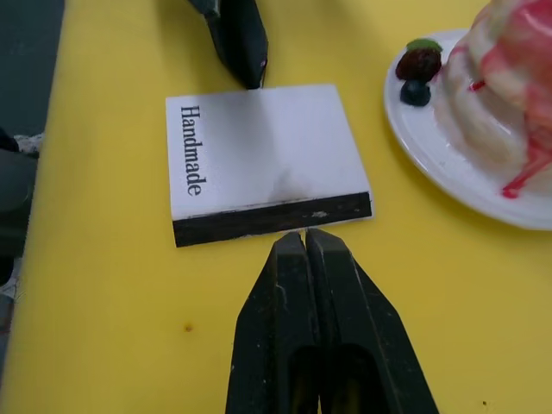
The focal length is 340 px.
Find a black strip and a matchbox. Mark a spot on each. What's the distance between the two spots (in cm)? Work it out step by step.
Black strip: at (271, 219), depth ≈ 13.7 cm
Matchbox: at (264, 155), depth ≈ 14.7 cm
Offset across the image ≈ 2.8 cm
Depth offset = 14.7 - 13.7 = 1.0 cm
Total distance = sqrt(offset across the image^2 + depth offset^2) = sqrt(2.8^2 + 1.0^2) = 3.0 cm
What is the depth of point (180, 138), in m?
0.148
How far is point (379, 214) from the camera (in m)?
0.144
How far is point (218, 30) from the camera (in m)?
0.163
